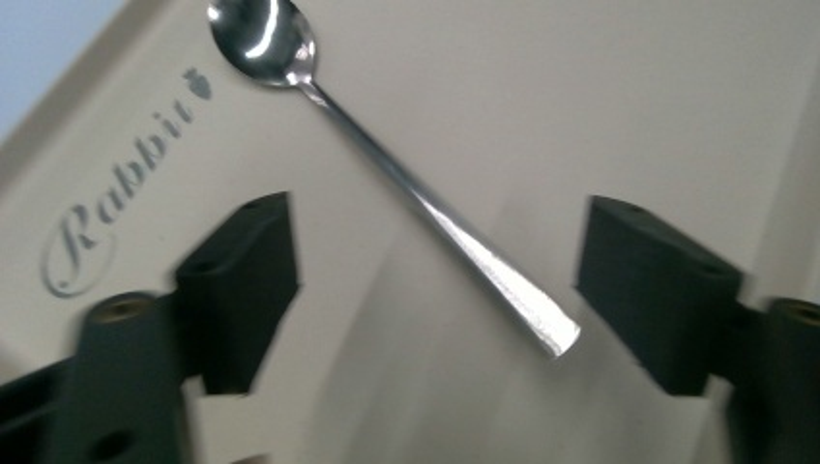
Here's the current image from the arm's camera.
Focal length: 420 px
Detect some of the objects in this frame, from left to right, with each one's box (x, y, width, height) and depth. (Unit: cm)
beige tray: [0, 0, 820, 464]; 13.8 cm
silver metal spoon: [207, 0, 373, 358]; 16.3 cm

